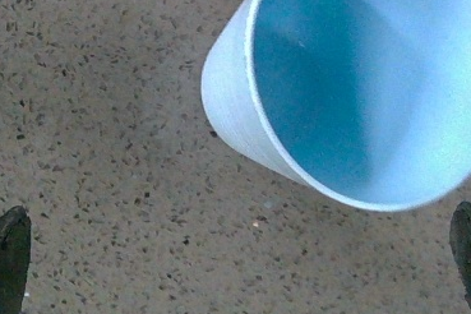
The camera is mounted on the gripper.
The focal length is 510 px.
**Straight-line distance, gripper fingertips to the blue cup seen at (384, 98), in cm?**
9.5 centimetres

